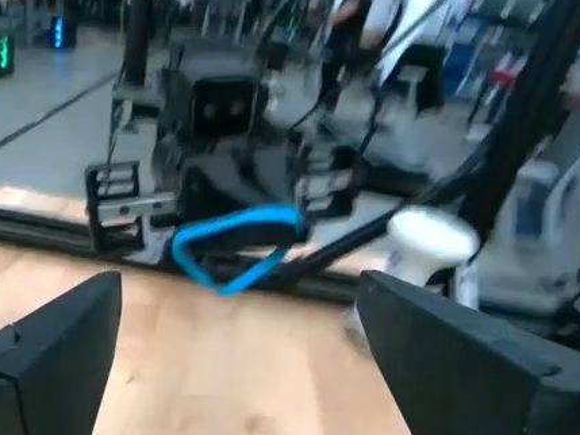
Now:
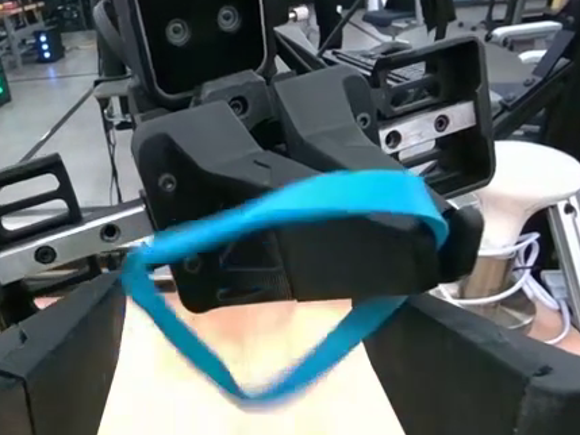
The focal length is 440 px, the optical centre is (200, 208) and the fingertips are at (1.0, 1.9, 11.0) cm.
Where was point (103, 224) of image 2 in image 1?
[155, 202]
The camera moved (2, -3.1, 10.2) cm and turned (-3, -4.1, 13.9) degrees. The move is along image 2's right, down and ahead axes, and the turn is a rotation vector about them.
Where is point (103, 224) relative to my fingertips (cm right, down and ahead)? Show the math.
Same point in image 1: (155, 202)
Lens distortion: small
Without the rotation = (155, 202) rotated by (3, 4.1, -13.9) degrees = (183, 186)
Shift in x = 183 - 103 = 80 px
Pixels from centre = 183 - 200 = -17 px
Depth = (focal length * move right - pixels from centre * move ahead) / shift = (440 * 2 - (-17) * 10.2) / 80 = (880 - (-173.4)) / 80 = 1053.4 / 80 = 13.2 cm
Right of the camera = (x - centre x) * depth / focal length = (103 - 200) * 13.2 / 440 = -2.9 cm
Down from the camera = (y - centre y) * depth / focal length = (224 - 208) * 13.2 / 440 = 0.5 cm
Offset = (right, down, depth) - fingertips = (-2.9, 0.5, 13.2) - (1.0, 1.9, 11.0) = (-3.9, -1.4, 2.2) cm
Between the fingers? no
